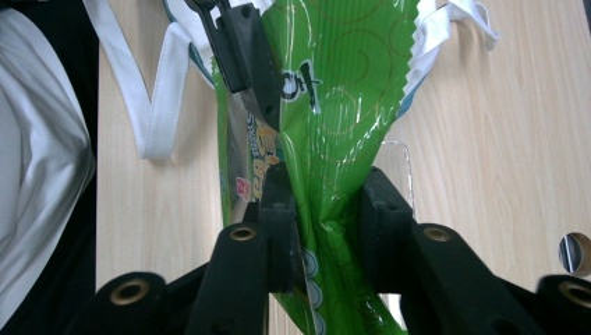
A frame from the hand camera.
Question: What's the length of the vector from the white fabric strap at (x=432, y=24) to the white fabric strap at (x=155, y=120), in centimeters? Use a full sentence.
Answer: The white fabric strap at (x=155, y=120) lies at a distance from the white fabric strap at (x=432, y=24) of about 23.4 cm.

